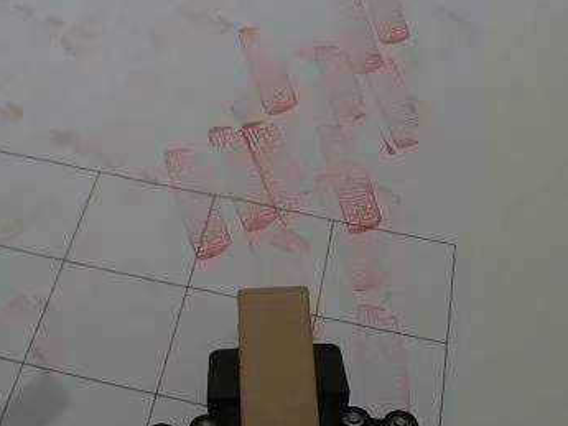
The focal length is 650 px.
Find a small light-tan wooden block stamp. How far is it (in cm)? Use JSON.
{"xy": [277, 361], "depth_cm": 15.5}
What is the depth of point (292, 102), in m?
0.204
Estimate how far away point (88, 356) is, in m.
0.168
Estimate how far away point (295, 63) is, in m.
0.210
